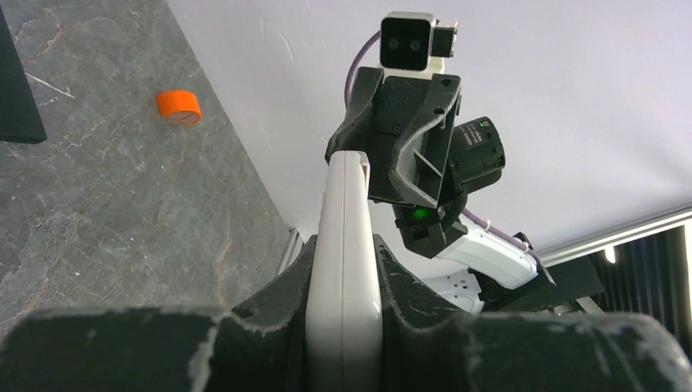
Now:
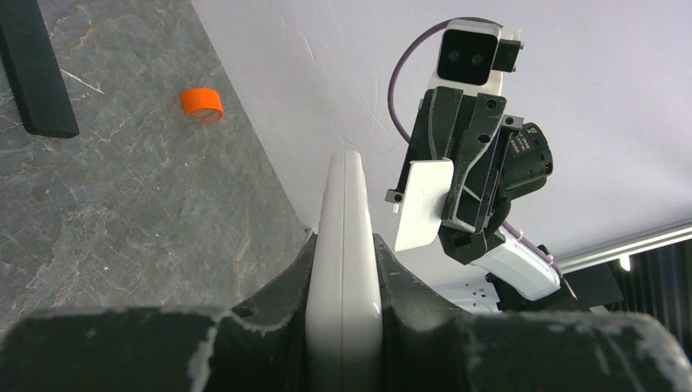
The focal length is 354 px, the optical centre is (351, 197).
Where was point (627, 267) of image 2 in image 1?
[612, 258]
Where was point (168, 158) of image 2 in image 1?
[144, 161]
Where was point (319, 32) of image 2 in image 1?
[298, 32]
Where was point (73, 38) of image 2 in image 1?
[40, 42]
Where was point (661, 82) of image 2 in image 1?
[633, 78]
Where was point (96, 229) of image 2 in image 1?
[67, 234]
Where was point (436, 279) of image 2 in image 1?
[421, 274]
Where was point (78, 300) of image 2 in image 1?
[47, 307]
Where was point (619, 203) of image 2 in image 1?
[597, 197]
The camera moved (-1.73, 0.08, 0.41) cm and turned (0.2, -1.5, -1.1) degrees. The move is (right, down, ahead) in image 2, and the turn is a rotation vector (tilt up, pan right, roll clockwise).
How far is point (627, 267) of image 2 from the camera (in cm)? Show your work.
Match in image 1: (612, 258)
Lens distortion: small
Corrected for the turn = (612, 258) rotated by (-0.2, 1.5, 1.1) degrees = (625, 266)
Shift in x = 625 − 627 = -2 px, too small to triangulate
Estimated depth ≈ 382.1 cm
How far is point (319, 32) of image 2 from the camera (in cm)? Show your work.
Match in image 1: (298, 32)
Lens distortion: small
Corrected for the turn = (298, 32) rotated by (-0.2, 1.5, 1.1) degrees = (311, 33)
Shift in x = 311 − 319 = -8 px, too small to triangulate
Estimated depth ≈ 68.7 cm
